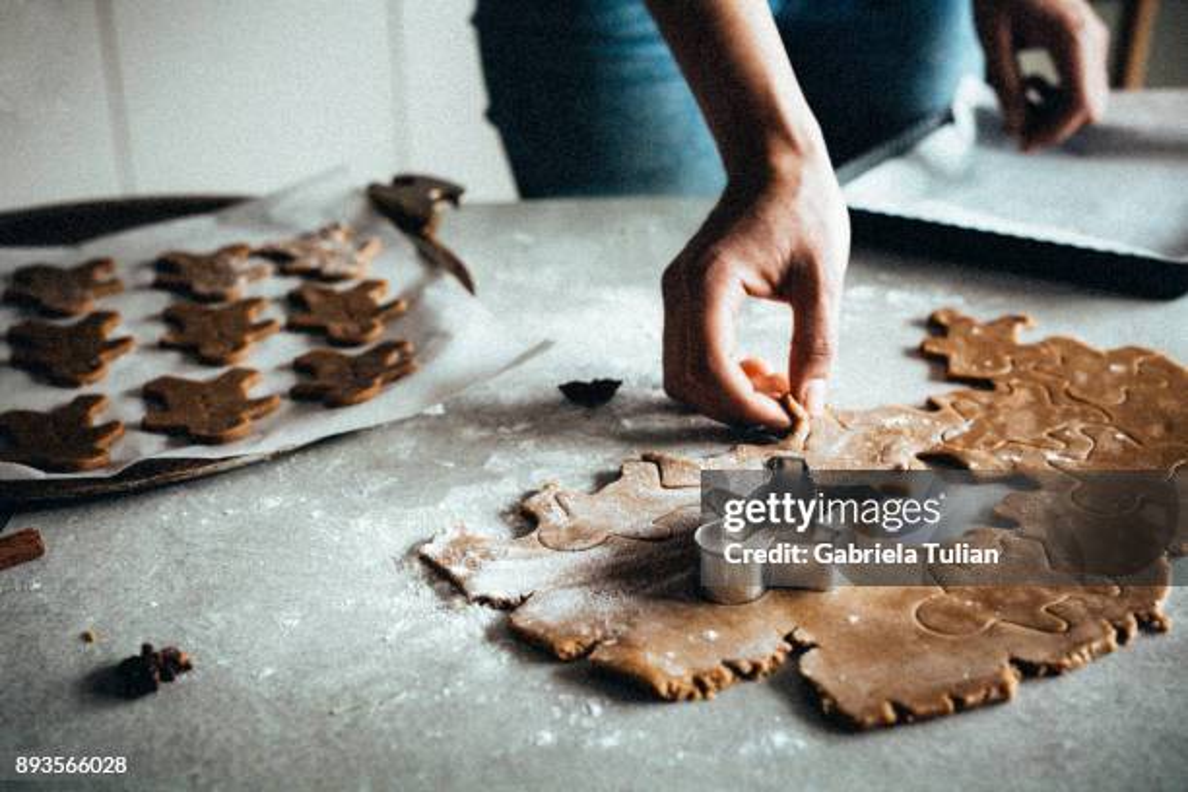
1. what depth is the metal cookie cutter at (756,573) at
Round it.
79 centimetres
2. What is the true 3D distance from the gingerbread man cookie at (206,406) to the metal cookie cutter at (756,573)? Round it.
38 centimetres
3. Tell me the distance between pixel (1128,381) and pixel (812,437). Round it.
19 centimetres
